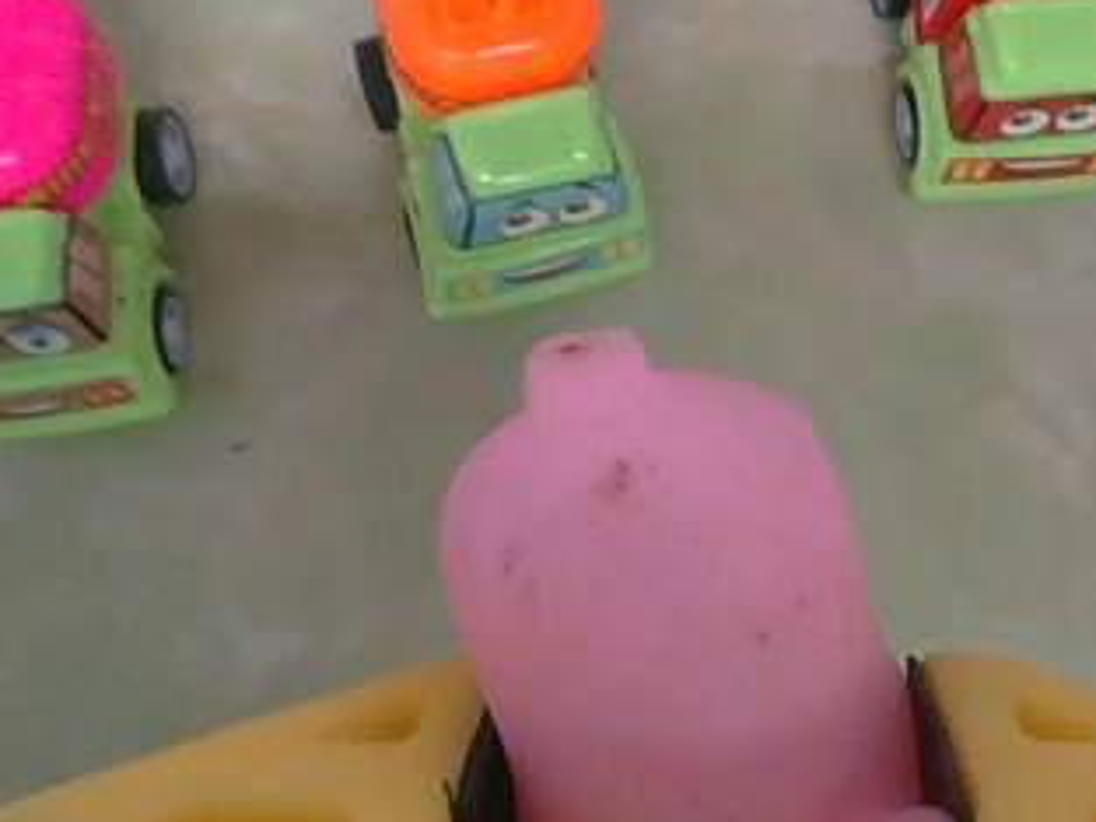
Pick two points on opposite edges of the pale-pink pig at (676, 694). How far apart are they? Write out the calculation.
True span ≈ 2.5 cm
Endpoints: (485, 700), (905, 687)
Span in pixels = √((905 − 485)² + (700 − 687)²) = 420 px
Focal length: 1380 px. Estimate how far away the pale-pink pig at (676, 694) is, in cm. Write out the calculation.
Distance = focal length × true span / span in pixels = 1380 × 2.5 / 420 = 8.2 cm
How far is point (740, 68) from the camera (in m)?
0.195
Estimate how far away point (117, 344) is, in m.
0.161
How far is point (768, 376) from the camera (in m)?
0.181
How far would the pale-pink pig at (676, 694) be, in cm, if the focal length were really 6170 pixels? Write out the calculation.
Distance = focal length × true span / span in pixels = 6170 × 2.5 / 420 = 36.7 cm
